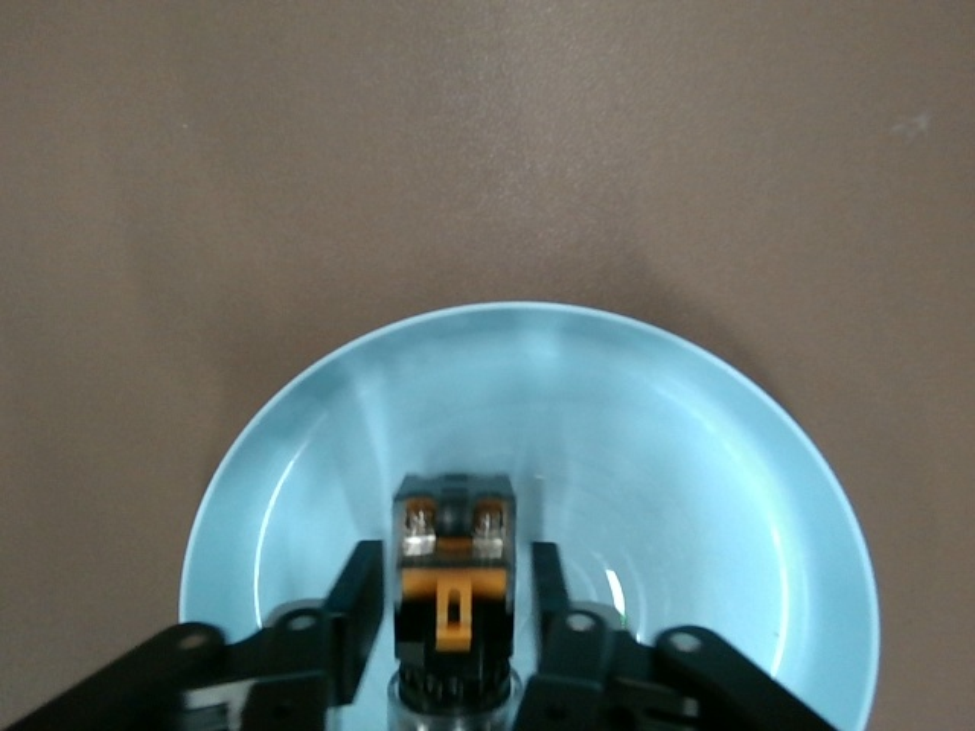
[request] How far do the fingertips need to slide left or right to match up with the switch at x=456, y=585? (Unit: centimetres) Just the number. Count left as positive.
[reply] -0.3
[request] In the end effector frame, what up/down move lines me up with the switch at x=456, y=585? (Unit: centimetres) Just the number. Use signs: + is up.
[reply] 1.9
[request] Find the distance between the switch at x=456, y=585 and the camera. (Unit: centimetres) Just the number.
[reply] 12.7
